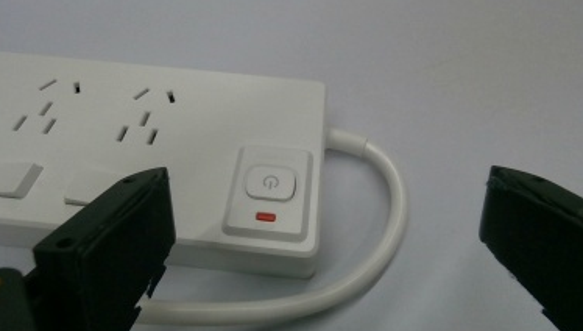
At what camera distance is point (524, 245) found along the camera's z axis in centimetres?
7.8

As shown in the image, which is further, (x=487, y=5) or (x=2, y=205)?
(x=487, y=5)

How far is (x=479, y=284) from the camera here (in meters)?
0.134

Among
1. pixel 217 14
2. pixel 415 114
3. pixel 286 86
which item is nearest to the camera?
pixel 286 86

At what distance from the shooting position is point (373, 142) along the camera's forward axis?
16.0 cm

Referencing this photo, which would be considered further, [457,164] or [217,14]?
[217,14]

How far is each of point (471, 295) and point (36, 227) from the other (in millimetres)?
162

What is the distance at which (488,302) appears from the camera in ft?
0.427

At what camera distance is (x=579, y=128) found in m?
0.182

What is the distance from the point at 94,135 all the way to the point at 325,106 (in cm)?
9.8

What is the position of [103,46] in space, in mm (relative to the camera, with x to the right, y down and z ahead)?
(-118, -75, 210)

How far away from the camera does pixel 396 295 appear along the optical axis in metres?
0.131

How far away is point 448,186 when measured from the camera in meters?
0.159

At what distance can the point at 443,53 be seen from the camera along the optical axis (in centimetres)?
21.4

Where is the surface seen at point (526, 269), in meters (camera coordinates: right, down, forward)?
(0.054, 0.024, 0.078)

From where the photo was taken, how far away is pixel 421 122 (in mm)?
181

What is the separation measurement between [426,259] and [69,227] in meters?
0.126

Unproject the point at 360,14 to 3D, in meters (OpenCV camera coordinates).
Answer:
(0.049, -0.106, 0.236)

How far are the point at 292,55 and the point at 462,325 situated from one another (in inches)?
6.52

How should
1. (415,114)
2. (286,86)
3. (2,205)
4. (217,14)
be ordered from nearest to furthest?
1. (2,205)
2. (286,86)
3. (415,114)
4. (217,14)

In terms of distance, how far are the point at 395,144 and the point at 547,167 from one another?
0.248 ft
